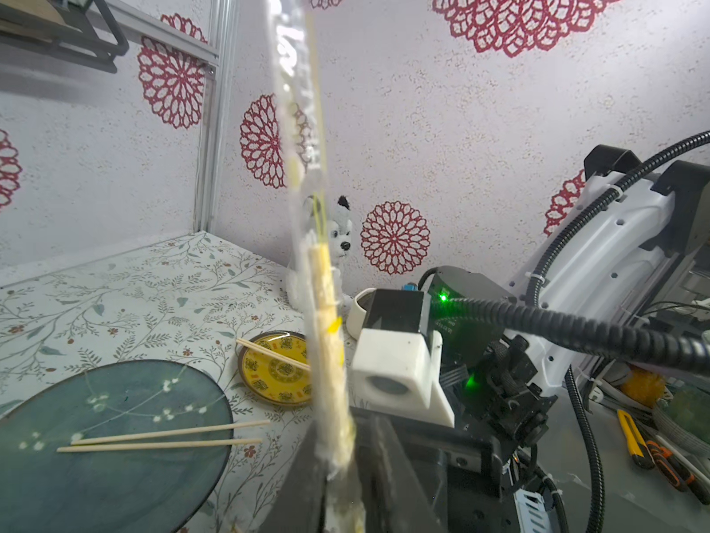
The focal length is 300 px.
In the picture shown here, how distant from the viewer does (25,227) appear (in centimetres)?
48.9

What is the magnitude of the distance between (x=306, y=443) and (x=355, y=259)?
69.9 cm

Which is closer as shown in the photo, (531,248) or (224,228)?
(531,248)

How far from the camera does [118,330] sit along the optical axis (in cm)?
46.3

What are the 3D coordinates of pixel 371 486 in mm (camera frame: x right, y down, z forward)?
(4, 48, 70)

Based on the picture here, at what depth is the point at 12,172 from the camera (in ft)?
1.482

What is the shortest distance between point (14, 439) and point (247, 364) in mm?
239

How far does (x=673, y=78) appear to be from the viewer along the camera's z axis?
0.497 metres

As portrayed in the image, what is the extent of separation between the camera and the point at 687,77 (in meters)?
0.491

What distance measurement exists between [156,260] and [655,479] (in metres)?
1.018

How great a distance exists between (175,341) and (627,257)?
58.5cm

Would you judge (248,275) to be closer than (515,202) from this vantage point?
No

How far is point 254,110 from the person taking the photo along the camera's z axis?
741mm

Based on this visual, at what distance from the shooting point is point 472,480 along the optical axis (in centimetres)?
15.3

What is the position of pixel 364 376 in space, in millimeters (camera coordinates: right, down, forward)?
(4, 43, 124)

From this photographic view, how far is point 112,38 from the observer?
0.479m

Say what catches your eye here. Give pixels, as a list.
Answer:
- wrapped sticks (327, 322)

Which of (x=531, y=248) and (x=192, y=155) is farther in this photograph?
(x=192, y=155)
